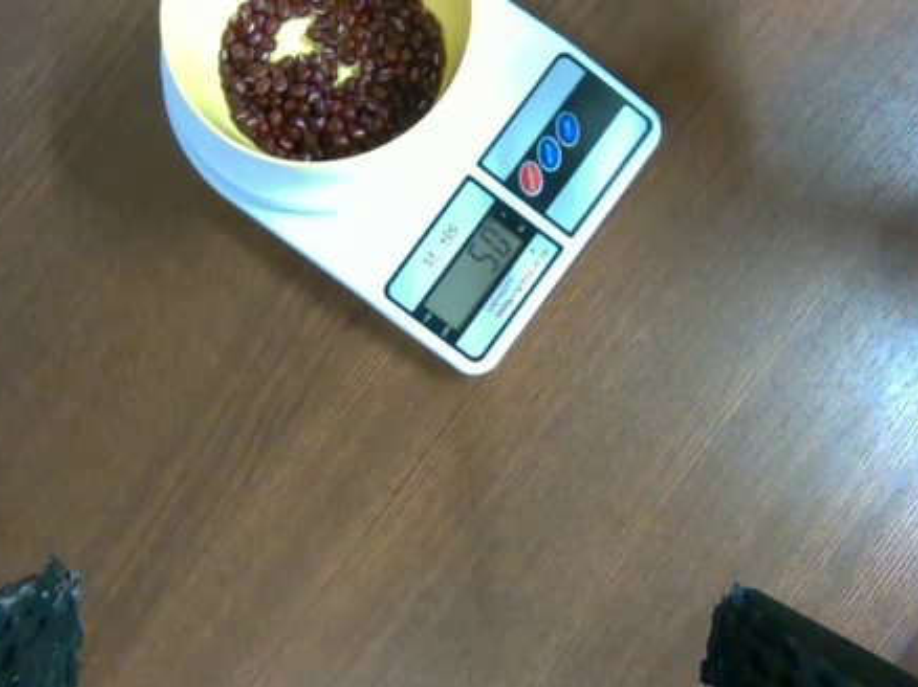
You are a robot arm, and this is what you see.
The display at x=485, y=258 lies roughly 23.7 cm from the fingertips.
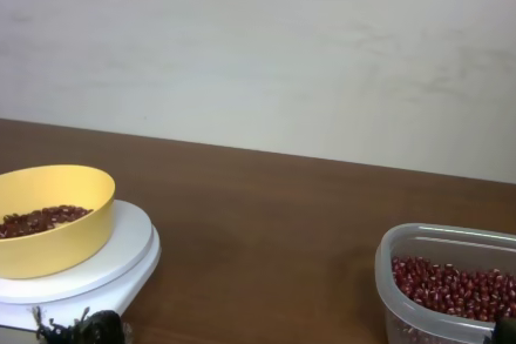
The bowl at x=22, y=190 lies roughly 36.0 cm from the fingertips.
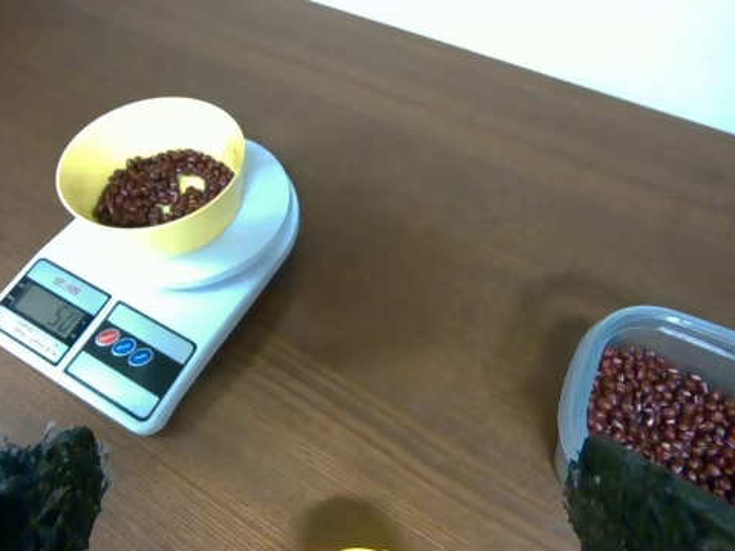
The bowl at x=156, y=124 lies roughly 32.8 cm from the fingertips.
